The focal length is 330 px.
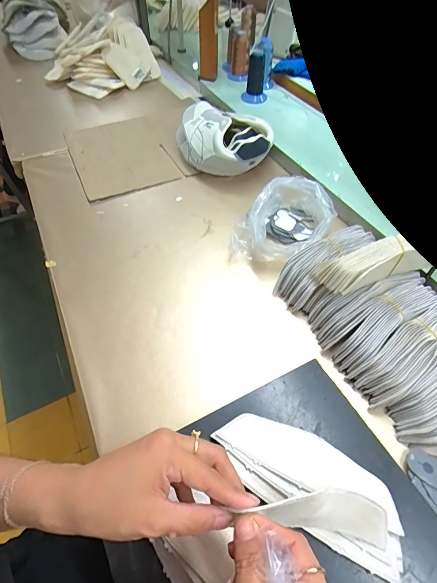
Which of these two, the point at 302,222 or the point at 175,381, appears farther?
the point at 302,222

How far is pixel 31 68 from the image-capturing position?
1052 millimetres

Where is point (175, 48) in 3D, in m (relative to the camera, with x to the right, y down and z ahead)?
(-0.145, -0.811, 1.116)

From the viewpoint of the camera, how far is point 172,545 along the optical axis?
0.940 ft

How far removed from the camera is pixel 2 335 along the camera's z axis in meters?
1.253

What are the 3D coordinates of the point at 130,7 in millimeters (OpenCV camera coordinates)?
(-304, -981, 1154)

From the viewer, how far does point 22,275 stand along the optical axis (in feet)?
4.600

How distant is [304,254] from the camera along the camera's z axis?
1.708 feet

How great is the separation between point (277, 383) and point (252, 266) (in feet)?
0.725

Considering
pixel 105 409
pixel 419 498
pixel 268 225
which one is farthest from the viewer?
pixel 268 225

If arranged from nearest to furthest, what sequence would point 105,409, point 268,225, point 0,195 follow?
point 105,409 < point 268,225 < point 0,195

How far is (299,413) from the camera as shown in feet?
1.306

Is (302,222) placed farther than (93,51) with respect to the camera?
No

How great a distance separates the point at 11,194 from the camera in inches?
63.78

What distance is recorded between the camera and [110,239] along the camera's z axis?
59.7 centimetres

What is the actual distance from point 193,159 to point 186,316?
39.6cm

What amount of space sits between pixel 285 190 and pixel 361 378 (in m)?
0.351

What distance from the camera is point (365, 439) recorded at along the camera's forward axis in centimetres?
38.9

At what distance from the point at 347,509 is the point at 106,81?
1.145 metres

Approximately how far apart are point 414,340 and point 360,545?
0.238 meters

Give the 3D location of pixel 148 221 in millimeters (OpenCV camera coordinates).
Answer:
(-135, -137, 649)

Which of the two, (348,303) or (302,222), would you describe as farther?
(302,222)

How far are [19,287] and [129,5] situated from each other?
44.15 inches
